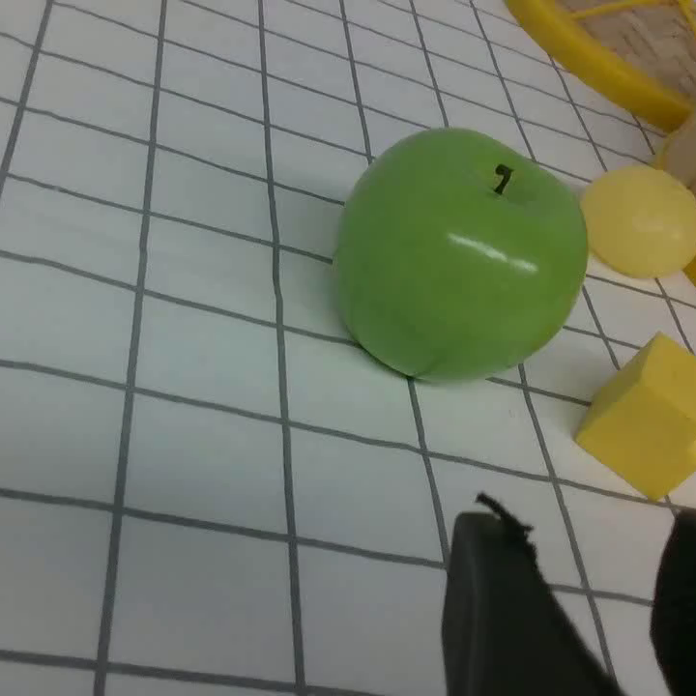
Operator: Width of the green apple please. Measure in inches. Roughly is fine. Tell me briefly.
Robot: Roughly 3 inches.
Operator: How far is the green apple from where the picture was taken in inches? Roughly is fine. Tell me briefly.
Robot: I'd say 10 inches.
